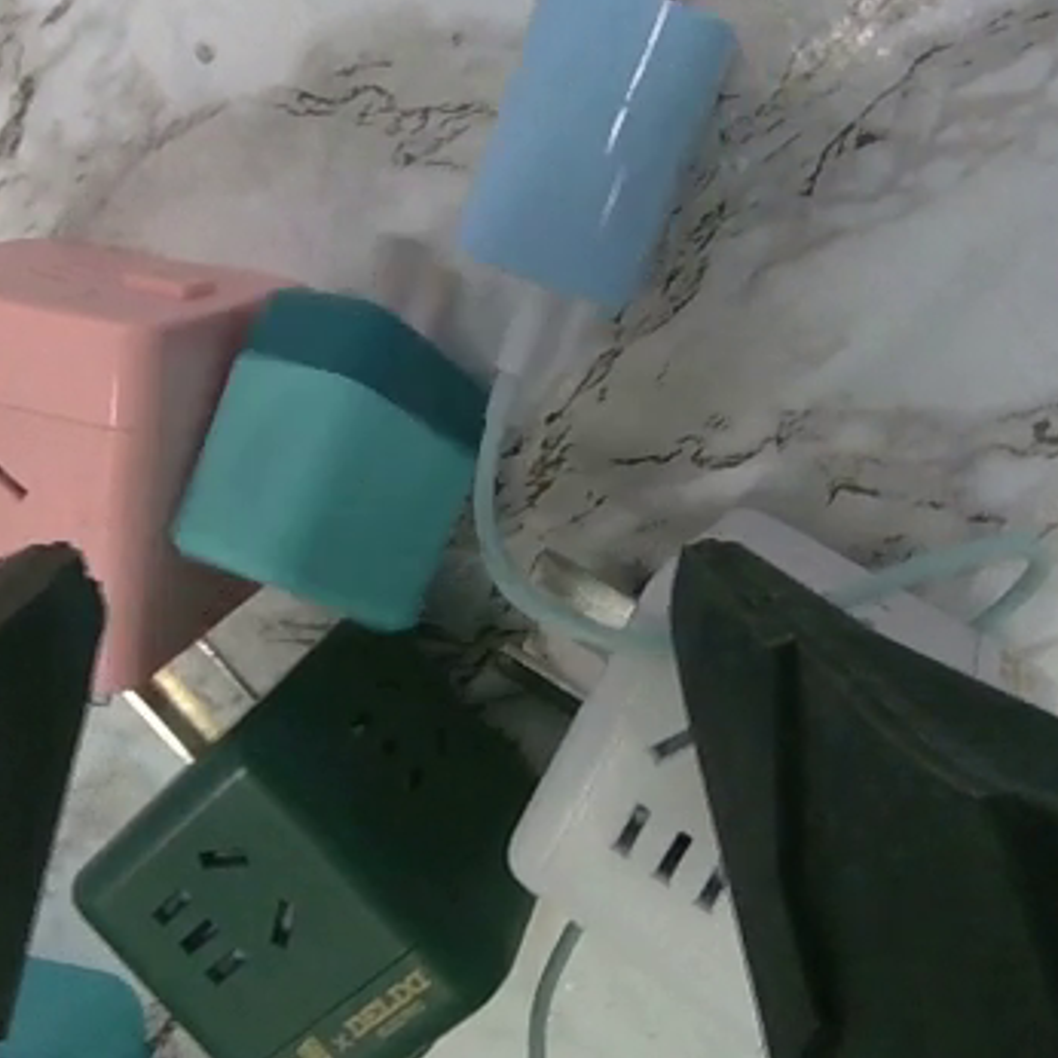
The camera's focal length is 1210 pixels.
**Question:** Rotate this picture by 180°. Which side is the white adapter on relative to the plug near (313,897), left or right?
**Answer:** left

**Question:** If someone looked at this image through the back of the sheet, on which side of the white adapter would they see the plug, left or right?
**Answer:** right

